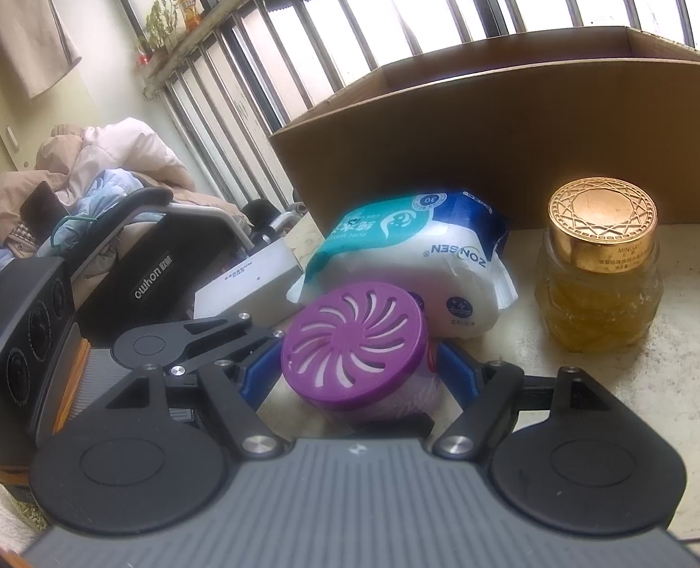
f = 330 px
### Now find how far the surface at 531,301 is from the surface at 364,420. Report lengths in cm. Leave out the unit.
13

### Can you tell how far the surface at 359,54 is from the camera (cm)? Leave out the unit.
74

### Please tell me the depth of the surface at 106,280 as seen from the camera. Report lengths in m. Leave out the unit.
0.47

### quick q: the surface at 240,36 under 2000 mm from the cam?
Yep

